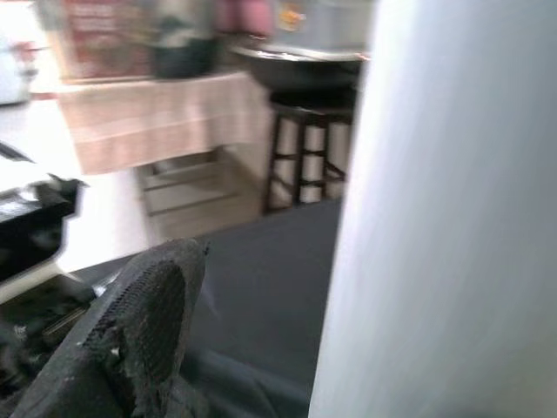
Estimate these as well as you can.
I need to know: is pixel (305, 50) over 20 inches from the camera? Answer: yes
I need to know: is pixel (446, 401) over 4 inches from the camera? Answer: no
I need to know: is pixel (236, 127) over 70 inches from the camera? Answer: no
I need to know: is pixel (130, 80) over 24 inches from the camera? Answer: yes
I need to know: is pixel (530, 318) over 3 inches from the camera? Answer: no
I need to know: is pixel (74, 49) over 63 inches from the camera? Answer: no
